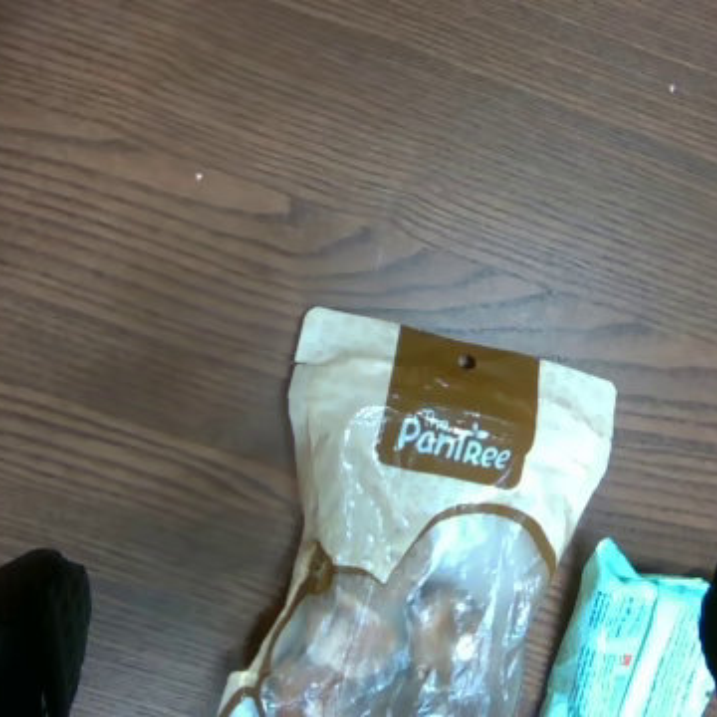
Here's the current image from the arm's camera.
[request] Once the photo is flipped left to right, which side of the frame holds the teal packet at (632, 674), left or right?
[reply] Left
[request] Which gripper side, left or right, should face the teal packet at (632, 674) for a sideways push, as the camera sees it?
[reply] Right
